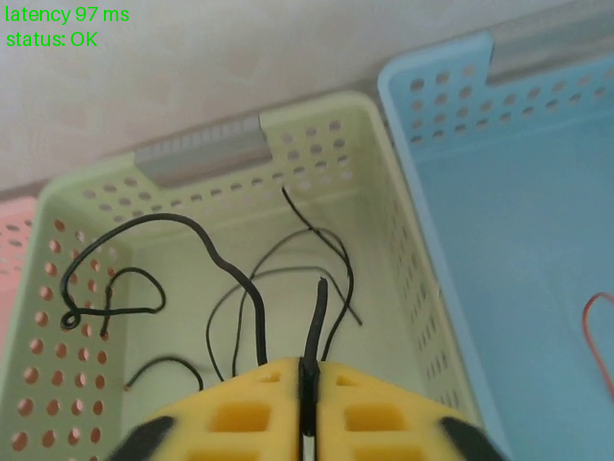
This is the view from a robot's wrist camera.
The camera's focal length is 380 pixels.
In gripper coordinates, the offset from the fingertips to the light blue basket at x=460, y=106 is 3.7 in to the right, 1.6 in up and 6.9 in forward.
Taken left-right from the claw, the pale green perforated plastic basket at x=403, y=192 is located 1.8 in to the right.
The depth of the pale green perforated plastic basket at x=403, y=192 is 7.2 in.
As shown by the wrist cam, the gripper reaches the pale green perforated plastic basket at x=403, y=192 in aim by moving up.
